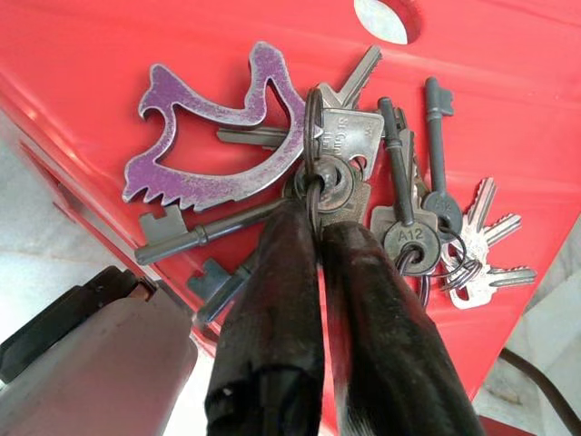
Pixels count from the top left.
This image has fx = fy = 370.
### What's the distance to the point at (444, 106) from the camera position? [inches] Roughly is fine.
5 inches

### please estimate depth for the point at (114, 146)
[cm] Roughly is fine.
10 centimeters

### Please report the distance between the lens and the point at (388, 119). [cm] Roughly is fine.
12 centimeters

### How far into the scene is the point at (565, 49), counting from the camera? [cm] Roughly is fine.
17 centimeters

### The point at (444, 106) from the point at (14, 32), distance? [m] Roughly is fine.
0.14 meters

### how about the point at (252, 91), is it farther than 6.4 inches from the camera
no

